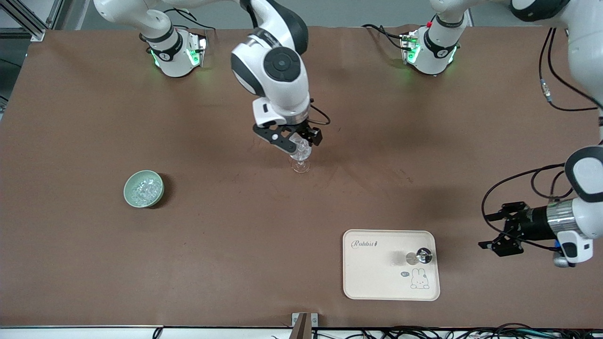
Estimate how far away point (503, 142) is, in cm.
117.0
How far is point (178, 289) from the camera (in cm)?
100.2
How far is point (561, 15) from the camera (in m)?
0.655
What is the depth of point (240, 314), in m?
0.974
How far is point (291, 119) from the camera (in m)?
0.684
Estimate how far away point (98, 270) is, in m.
1.027
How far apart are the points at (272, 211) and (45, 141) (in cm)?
92.8
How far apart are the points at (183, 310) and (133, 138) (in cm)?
67.1
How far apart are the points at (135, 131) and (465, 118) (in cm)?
128.3
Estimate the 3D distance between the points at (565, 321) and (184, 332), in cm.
116.6
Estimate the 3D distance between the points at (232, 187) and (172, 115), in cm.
40.2
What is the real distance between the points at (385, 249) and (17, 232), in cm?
126.5
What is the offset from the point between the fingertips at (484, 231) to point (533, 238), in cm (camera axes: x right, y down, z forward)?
3.8, -1.2, -12.8
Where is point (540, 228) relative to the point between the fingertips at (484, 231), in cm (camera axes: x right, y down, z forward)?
3.5, -3.8, -15.0
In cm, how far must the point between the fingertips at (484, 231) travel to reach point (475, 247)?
23.7
